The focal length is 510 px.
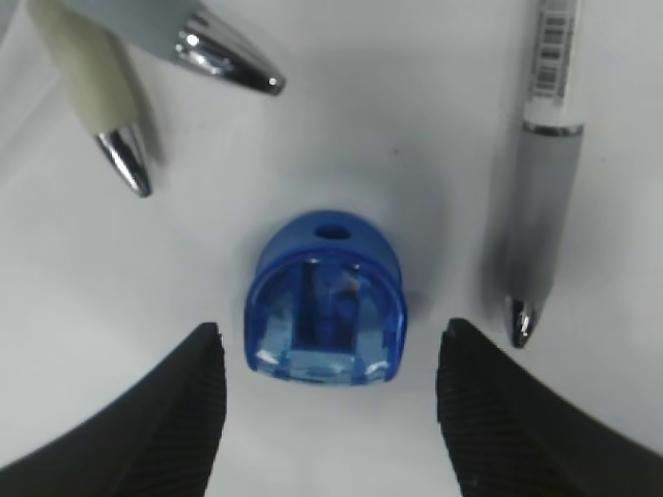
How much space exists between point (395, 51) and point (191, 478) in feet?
0.297

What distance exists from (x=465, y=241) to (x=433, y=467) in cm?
7.9

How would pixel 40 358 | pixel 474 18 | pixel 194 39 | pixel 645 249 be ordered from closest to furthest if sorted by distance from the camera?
1. pixel 194 39
2. pixel 474 18
3. pixel 645 249
4. pixel 40 358

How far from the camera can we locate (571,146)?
0.325 feet

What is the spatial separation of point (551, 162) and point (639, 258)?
41 mm

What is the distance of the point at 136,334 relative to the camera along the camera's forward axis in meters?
0.139

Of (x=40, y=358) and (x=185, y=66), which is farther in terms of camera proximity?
(x=40, y=358)

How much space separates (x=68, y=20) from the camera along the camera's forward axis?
90mm

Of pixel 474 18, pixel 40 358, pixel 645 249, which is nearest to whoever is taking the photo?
pixel 474 18

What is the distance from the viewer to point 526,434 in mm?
73

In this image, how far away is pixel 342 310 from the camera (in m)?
0.112

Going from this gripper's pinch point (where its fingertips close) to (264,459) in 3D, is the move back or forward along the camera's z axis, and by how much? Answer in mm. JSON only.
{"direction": "forward", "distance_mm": 38}

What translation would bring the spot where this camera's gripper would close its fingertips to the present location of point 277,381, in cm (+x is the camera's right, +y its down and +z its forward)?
(-1.5, 1.8, 2.3)

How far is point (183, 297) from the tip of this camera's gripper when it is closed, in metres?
0.040

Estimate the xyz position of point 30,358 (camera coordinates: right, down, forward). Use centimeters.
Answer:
(-8.6, 3.7, 14.5)

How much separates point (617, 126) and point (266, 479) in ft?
0.464

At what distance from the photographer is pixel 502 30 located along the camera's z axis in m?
0.100

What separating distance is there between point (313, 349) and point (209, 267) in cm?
3.4

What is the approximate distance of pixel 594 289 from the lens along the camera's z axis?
125 mm

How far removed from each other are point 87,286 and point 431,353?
9.2 centimetres

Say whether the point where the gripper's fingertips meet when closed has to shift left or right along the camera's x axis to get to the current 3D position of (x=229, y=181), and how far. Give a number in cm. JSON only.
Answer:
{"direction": "left", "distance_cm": 2.3}

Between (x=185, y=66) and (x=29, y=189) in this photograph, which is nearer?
(x=185, y=66)

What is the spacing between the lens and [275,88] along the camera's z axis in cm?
8.2

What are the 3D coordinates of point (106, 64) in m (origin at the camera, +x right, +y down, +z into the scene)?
(-0.043, -0.031, 0.098)

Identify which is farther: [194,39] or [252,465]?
[252,465]

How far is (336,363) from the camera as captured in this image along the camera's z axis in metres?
0.118

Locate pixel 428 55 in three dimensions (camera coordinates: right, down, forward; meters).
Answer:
(0.019, -0.035, 0.103)
